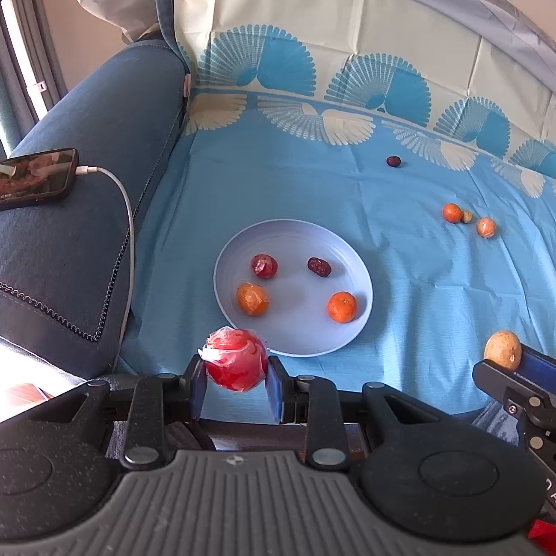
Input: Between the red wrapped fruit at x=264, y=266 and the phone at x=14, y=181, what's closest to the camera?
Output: The phone.
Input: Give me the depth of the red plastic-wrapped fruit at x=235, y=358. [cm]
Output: 13.9 cm.
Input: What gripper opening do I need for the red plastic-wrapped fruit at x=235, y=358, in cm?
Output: 2.9 cm.
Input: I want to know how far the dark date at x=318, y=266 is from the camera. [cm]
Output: 39.9 cm.
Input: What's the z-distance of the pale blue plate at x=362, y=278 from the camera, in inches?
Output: 15.4 in.
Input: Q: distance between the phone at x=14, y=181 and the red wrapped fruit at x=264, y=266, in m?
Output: 0.307 m.
